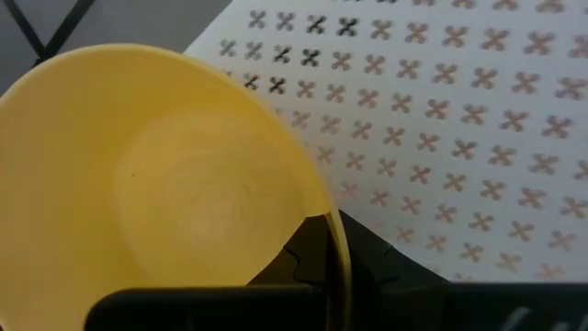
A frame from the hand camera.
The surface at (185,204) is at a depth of 13.3 cm.
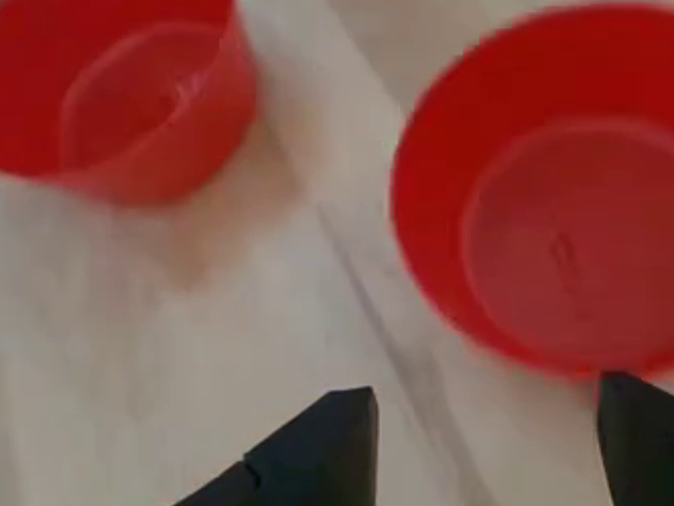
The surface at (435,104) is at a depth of 21.0 cm.
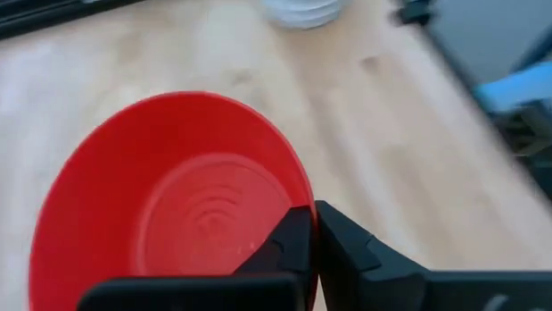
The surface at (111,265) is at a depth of 13.7 cm.
